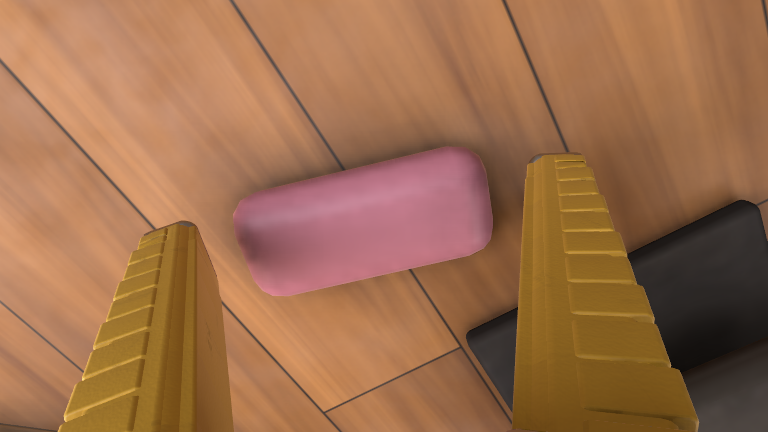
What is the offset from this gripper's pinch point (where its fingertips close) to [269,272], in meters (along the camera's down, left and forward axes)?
(0.022, 0.041, 0.016)

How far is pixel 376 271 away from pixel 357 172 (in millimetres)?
43

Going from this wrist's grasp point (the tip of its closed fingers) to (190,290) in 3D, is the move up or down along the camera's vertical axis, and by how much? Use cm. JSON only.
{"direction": "down", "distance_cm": 1.8}

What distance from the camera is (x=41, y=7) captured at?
16.5 cm

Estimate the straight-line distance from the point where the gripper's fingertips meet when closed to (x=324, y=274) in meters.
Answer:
0.034

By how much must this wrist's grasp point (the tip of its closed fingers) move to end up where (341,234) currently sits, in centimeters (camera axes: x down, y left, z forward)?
(0.6, 1.0, 1.0)

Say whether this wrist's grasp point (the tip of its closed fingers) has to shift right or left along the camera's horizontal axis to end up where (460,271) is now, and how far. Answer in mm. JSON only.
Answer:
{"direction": "right", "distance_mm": 45}

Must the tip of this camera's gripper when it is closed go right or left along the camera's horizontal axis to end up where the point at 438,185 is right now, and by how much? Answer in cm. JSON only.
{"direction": "right", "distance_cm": 2.8}

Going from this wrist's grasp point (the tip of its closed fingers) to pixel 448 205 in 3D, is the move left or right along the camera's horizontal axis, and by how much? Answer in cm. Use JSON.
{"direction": "right", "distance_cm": 3.3}

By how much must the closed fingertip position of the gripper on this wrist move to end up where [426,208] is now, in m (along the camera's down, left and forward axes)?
(-0.005, -0.024, 0.007)

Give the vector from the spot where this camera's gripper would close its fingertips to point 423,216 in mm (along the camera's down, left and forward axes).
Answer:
(-2, -23, 8)

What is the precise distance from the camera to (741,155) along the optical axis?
7.94 inches

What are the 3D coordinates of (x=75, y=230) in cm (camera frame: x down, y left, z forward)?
(0.7, 14.2, 20.2)

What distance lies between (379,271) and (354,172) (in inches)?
1.71

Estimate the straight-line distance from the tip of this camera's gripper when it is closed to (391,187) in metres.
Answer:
0.017

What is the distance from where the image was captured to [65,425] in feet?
0.251

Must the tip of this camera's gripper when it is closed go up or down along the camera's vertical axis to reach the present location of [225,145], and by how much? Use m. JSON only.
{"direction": "up", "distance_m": 0.032}

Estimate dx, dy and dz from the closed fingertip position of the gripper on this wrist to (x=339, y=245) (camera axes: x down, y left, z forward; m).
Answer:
(0.010, 0.011, 0.012)

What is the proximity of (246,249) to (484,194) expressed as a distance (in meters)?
0.100

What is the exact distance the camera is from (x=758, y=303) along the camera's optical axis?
0.728 ft
